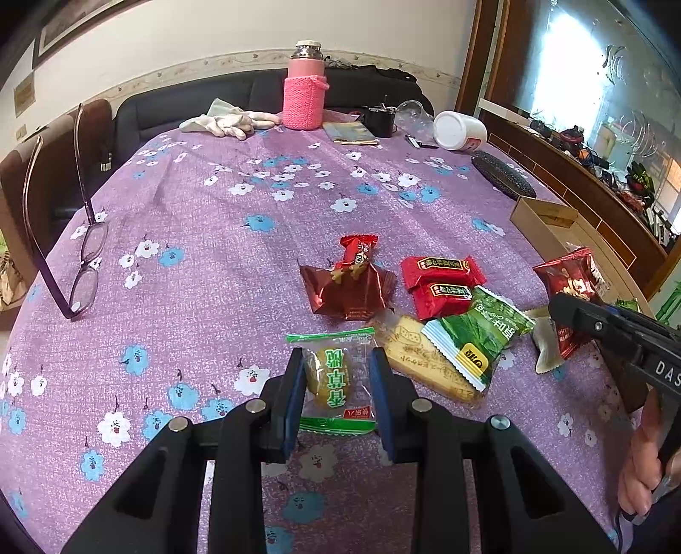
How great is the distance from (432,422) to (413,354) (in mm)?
79

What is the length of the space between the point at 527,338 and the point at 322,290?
0.169m

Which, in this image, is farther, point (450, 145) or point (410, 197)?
point (450, 145)

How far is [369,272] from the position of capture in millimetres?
159

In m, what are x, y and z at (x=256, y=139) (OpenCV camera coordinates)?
(-0.139, -0.248, 0.375)

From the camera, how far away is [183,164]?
0.981ft

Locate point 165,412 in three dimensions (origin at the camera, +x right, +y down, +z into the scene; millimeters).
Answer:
(-97, 70, 110)

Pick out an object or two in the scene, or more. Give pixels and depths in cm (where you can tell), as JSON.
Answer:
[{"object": "clear biscuit packet", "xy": [409, 350]}, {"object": "purple floral tablecloth", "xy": [192, 256], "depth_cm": 18.9}, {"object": "small red candy", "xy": [358, 252], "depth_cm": 19.0}]

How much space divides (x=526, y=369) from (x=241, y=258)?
0.237m

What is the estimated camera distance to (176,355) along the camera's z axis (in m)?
0.135

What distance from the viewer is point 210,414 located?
117 mm

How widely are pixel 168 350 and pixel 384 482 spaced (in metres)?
0.146

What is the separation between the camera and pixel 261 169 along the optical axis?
0.305 m

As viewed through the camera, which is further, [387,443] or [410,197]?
[410,197]

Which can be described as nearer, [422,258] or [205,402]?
[205,402]

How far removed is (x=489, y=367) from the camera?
124 mm

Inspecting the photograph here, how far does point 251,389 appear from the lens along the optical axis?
0.427 feet

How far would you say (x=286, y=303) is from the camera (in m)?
0.172
